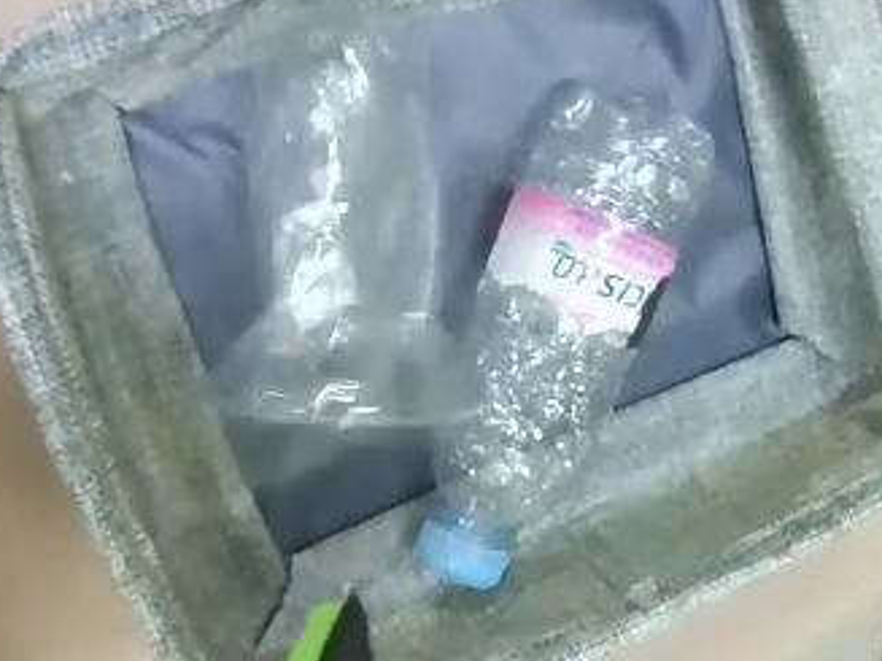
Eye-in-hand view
What is the longest dimension of the label? Reply in plain English.
About 5.3 centimeters, I think.
Determine the physical width of the label. Reply in plain English.
I'd put it at 3.1 centimeters.
